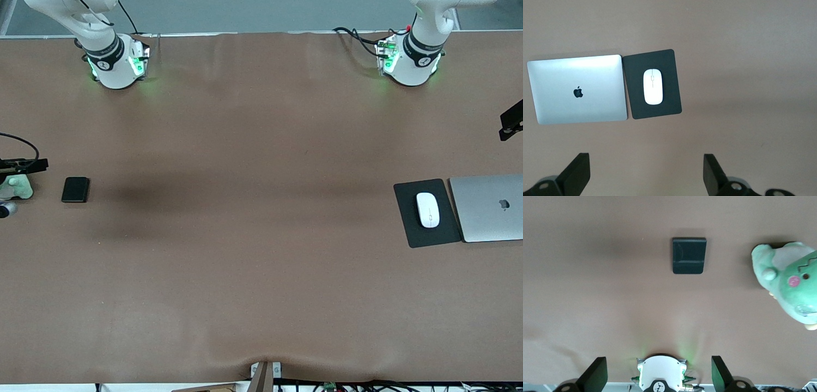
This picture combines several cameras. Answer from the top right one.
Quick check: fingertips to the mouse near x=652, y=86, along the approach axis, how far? 443mm
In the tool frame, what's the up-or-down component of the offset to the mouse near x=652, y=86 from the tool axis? up 36mm
